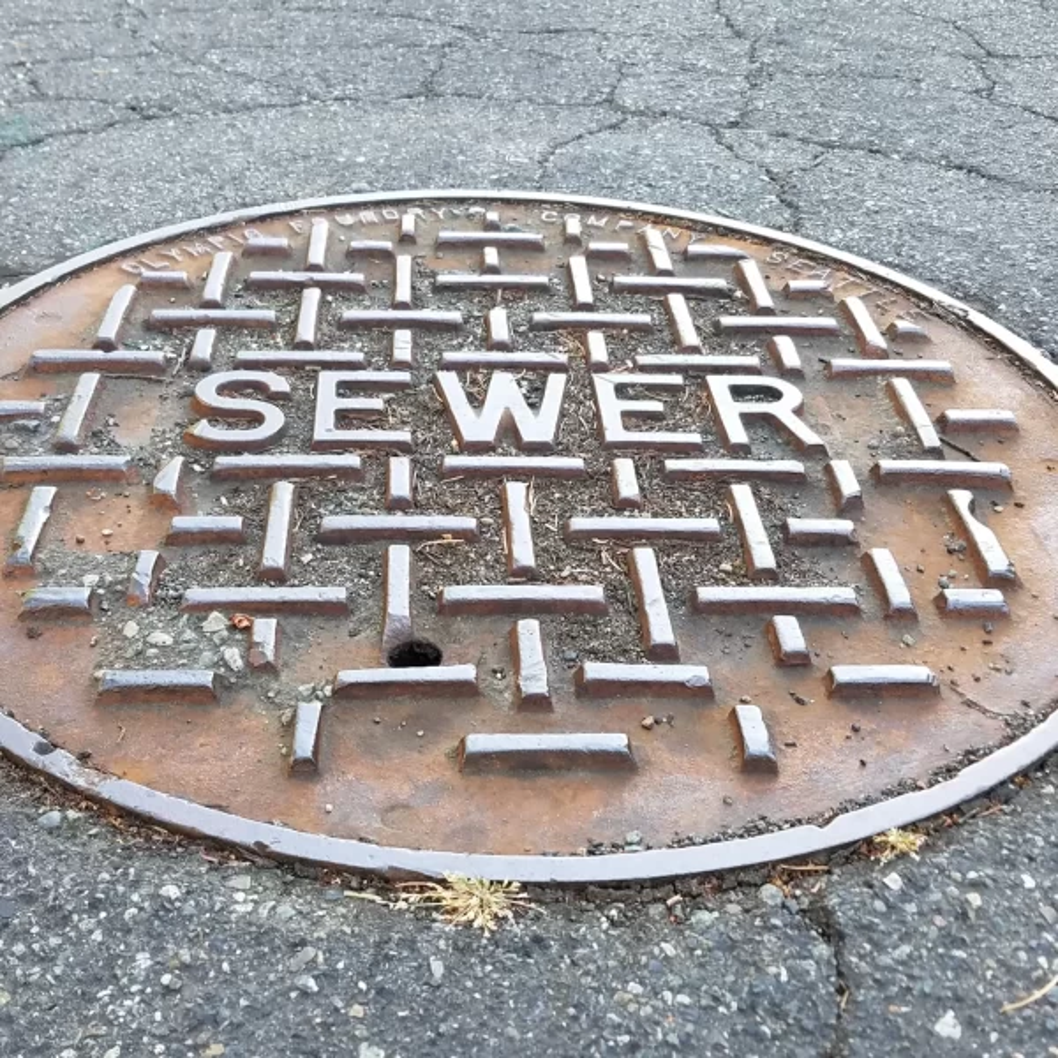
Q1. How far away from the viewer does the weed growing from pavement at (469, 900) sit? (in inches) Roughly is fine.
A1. about 29in

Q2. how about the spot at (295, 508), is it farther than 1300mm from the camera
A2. nope

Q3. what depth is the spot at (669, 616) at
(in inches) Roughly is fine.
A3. about 34in

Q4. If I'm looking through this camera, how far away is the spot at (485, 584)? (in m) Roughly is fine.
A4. about 0.86m

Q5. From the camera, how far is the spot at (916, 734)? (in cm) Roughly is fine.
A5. about 81cm

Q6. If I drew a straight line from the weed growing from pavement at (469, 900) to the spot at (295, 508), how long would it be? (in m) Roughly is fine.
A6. about 0.25m

